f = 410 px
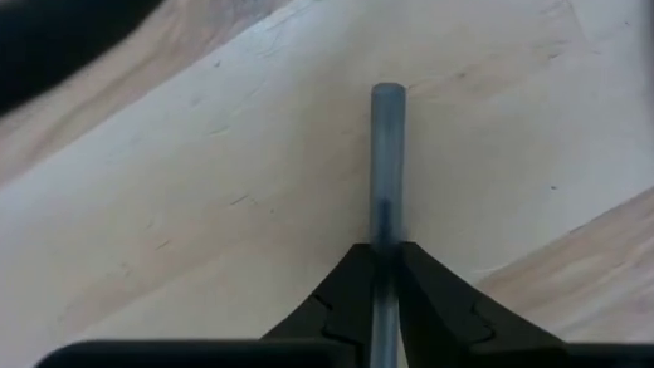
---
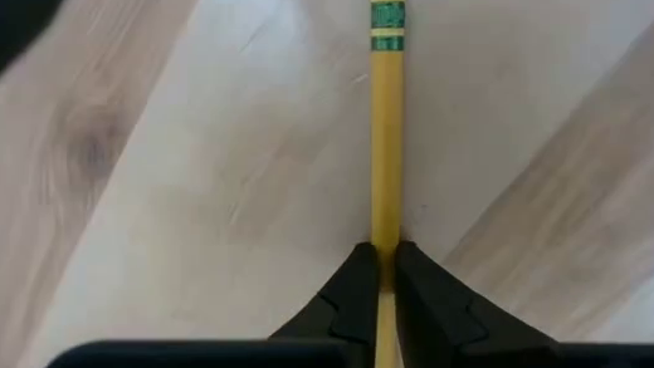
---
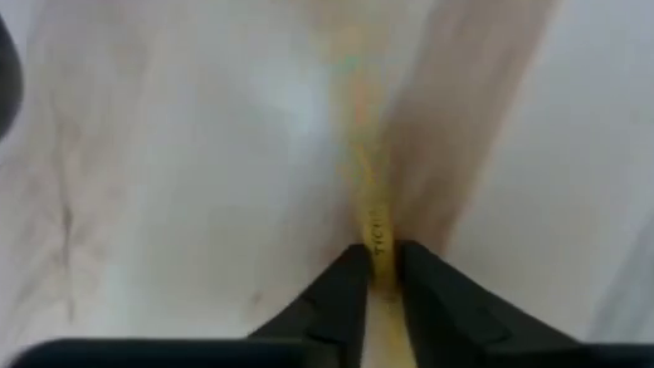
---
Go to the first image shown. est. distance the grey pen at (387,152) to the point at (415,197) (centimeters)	1.4
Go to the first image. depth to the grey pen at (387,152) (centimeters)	9.8
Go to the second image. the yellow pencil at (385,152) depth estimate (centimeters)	9.0
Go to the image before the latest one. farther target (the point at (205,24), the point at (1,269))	point at (1,269)
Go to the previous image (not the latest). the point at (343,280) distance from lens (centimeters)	8.1
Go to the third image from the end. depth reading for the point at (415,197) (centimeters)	10.1
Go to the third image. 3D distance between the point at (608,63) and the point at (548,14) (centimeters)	1.7
